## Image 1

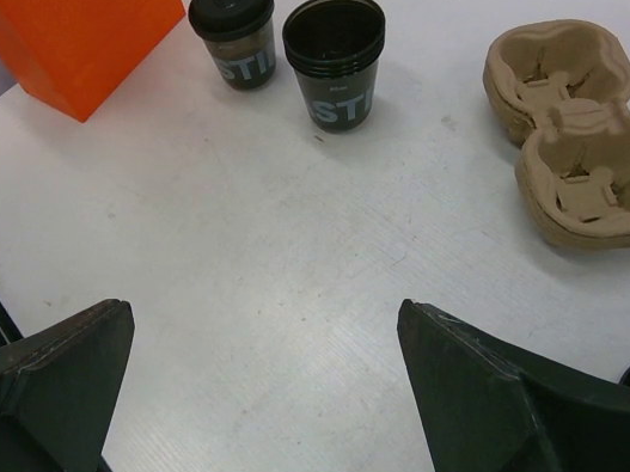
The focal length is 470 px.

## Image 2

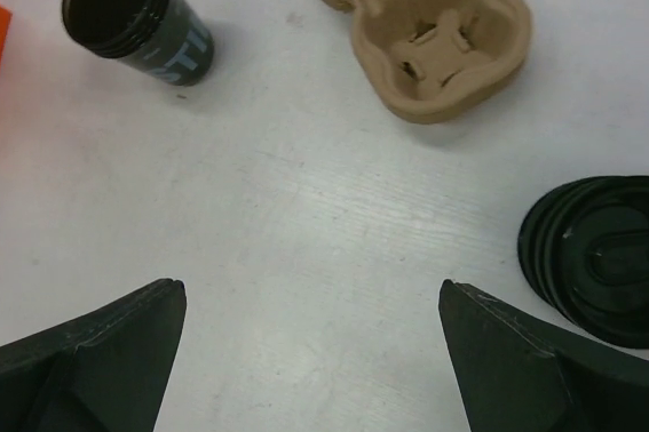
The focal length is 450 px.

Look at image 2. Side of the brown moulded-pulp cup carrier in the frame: right.
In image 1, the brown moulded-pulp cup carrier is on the right.
